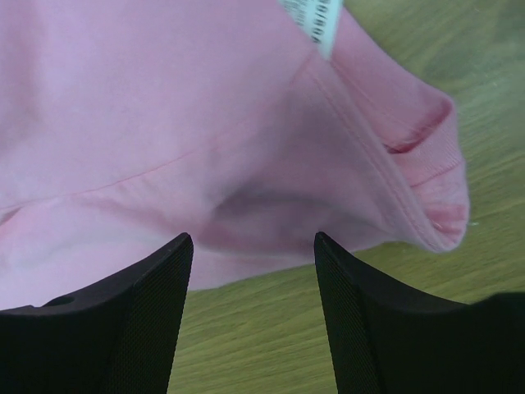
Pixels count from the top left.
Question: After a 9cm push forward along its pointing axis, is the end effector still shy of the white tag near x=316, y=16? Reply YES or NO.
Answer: NO

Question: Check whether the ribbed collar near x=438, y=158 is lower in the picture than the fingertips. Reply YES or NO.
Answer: NO

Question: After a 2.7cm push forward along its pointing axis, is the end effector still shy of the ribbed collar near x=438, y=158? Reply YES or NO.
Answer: NO

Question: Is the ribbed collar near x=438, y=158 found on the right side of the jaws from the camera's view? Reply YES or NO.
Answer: YES

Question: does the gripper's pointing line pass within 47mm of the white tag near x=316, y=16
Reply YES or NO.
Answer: NO

